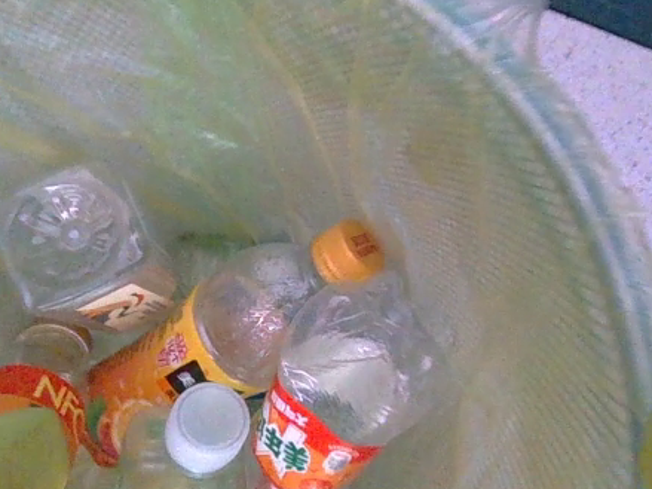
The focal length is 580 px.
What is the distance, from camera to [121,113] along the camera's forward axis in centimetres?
23.7

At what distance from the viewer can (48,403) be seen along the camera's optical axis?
26.5 centimetres

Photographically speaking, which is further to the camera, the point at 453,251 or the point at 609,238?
the point at 453,251

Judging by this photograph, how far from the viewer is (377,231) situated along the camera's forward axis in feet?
0.797

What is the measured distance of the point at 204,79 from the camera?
21.5cm

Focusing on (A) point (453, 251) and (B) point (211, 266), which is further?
(B) point (211, 266)

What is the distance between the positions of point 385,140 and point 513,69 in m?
0.065

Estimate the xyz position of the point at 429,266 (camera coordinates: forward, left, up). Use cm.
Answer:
(22.7, -4.1, -0.9)

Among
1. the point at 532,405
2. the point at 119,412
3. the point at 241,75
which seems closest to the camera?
the point at 532,405

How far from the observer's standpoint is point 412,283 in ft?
0.769

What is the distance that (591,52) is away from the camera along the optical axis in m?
0.473

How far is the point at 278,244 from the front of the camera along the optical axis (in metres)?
0.274

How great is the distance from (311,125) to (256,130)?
3.2cm

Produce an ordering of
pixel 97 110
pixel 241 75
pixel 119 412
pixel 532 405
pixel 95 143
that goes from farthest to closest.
pixel 119 412, pixel 95 143, pixel 97 110, pixel 241 75, pixel 532 405

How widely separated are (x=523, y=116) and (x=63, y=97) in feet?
0.543

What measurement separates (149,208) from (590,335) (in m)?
0.247

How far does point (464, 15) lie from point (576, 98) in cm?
36.8

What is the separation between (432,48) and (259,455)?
0.177m

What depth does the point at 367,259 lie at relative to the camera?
232 millimetres

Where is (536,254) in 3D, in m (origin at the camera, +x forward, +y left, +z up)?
(0.151, -0.055, -0.003)

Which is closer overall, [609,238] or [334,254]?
[609,238]

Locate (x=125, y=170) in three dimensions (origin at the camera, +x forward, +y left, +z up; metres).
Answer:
(0.279, 0.096, 0.036)

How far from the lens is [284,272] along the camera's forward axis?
26.3 cm
